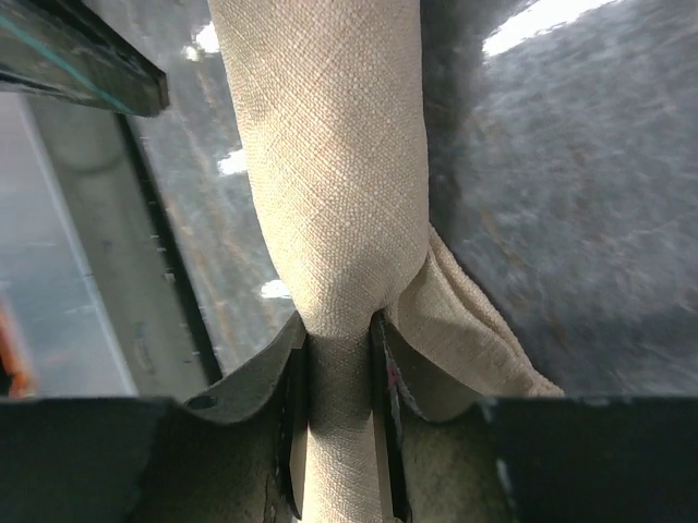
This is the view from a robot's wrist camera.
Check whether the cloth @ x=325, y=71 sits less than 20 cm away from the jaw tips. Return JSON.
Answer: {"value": true}
